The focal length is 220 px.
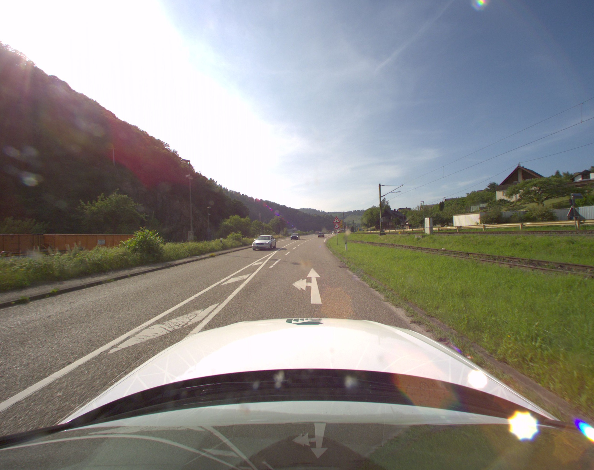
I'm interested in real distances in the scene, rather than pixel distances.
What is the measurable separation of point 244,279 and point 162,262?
251 inches

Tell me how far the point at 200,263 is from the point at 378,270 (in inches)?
331

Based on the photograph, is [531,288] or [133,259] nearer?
[531,288]

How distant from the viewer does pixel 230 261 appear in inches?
461

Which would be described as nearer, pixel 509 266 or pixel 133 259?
pixel 509 266

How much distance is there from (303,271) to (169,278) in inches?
177

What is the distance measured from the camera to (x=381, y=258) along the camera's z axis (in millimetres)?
10279

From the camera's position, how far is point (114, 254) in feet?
31.9

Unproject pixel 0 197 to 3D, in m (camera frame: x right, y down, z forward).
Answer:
(-83.03, -9.82, 61.46)

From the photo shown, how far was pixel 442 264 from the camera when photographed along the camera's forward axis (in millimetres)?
7750

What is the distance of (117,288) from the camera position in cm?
597

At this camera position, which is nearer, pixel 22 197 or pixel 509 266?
pixel 509 266

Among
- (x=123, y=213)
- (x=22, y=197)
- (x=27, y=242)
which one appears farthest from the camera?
(x=22, y=197)

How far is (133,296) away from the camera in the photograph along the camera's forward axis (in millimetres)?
5193

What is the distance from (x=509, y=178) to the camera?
6398 centimetres

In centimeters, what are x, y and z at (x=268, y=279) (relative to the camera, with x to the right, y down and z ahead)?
(-106, 146, 716)

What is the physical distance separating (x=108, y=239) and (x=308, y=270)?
886 inches

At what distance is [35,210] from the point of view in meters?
59.2

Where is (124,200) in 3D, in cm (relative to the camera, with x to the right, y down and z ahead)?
(-2532, -466, 3190)

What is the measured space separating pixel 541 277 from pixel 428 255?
518cm

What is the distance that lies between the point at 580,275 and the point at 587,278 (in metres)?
0.29

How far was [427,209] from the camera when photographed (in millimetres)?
54079

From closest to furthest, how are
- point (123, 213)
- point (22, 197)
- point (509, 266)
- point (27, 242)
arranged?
point (509, 266) → point (27, 242) → point (123, 213) → point (22, 197)
